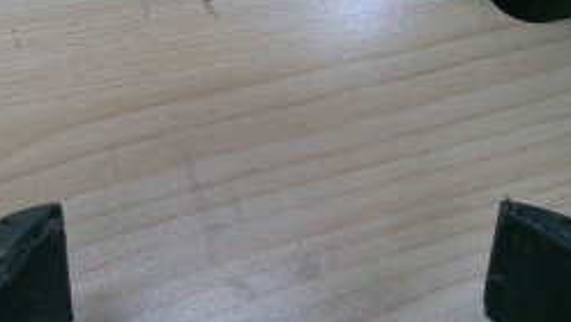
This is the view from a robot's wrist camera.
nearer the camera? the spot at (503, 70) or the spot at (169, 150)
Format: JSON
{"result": "spot at (169, 150)"}
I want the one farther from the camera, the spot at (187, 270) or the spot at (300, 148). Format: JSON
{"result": "spot at (300, 148)"}
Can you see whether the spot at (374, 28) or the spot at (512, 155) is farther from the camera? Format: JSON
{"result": "spot at (374, 28)"}
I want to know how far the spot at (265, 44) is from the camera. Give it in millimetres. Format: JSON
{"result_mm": 163}
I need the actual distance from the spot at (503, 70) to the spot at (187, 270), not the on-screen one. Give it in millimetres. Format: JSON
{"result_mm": 118}
